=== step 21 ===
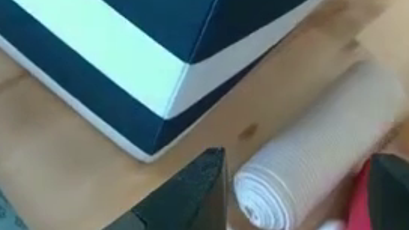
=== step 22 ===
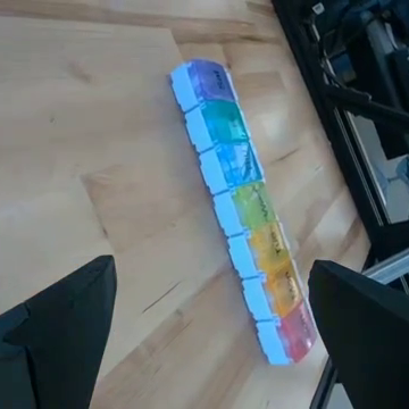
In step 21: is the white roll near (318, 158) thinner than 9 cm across Yes
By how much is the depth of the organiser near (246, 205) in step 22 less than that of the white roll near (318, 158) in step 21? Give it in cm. 8.0
